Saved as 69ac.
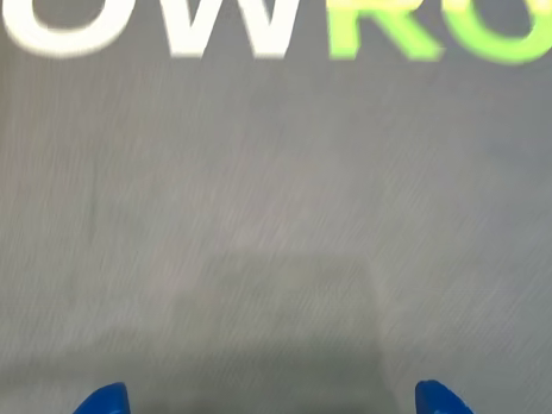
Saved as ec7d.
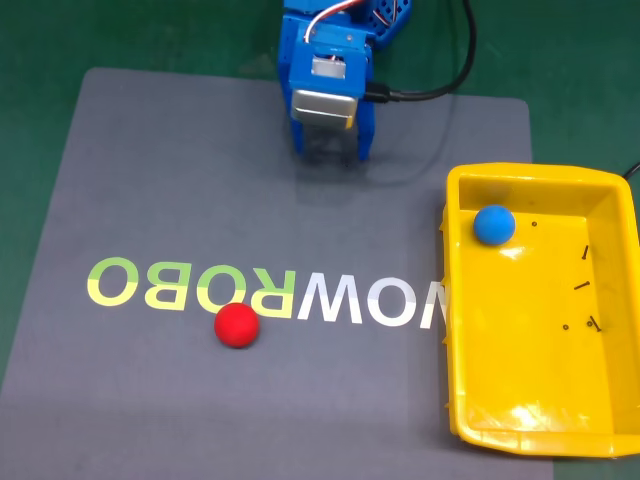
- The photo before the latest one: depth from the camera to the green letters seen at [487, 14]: 16 centimeters.
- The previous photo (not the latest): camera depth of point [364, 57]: 15 centimeters.
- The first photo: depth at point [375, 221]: 14 centimeters.
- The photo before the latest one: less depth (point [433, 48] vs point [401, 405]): Point [401, 405].
